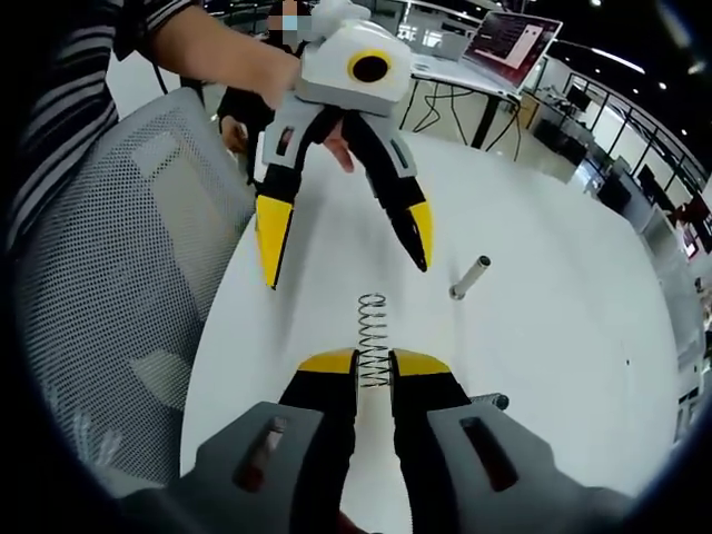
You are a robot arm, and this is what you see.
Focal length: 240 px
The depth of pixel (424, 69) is 37.4 cm.
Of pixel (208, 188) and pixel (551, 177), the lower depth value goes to pixel (208, 188).
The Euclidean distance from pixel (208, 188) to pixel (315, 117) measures 14.3 cm.
